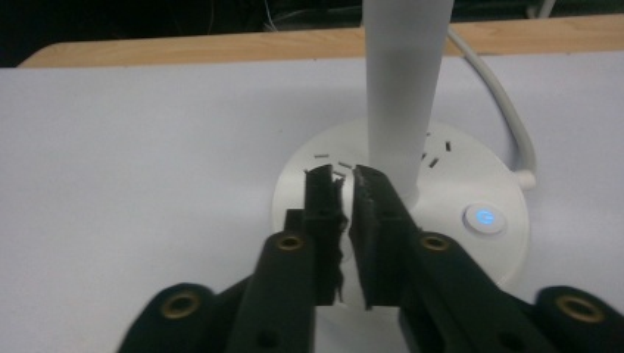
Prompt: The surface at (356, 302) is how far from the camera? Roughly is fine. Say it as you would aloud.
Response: Twelve centimetres.

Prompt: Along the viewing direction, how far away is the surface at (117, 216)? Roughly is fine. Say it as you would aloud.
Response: Twenty centimetres.

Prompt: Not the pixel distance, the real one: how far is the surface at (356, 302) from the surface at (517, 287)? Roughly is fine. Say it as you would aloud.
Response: Eight centimetres.

